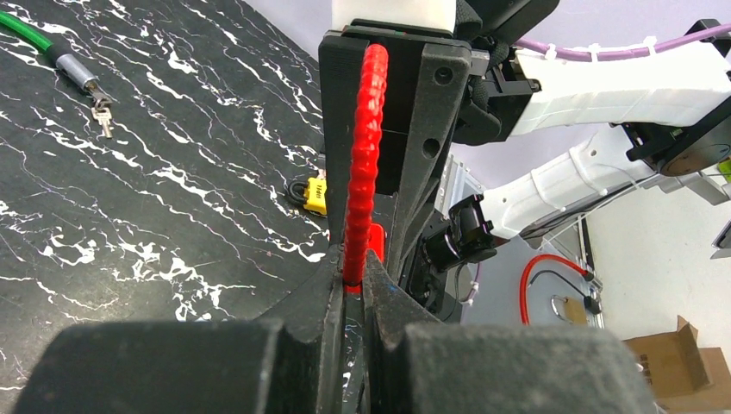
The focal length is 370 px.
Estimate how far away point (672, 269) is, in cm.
227.6
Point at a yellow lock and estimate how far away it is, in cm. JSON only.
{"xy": [315, 189], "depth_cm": 53.3}
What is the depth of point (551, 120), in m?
0.327
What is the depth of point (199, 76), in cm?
54.0
